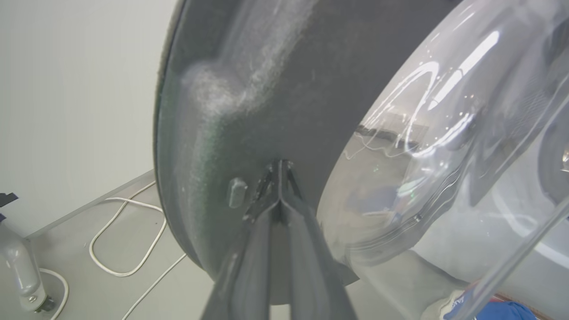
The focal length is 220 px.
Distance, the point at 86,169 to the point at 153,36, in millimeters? roughly 445 mm
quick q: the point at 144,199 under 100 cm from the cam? yes
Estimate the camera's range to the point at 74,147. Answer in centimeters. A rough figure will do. roughly 58 cm
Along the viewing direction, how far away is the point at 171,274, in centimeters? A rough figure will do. roughly 59 cm
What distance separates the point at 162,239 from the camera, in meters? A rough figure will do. roughly 0.67 m
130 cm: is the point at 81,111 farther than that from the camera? no
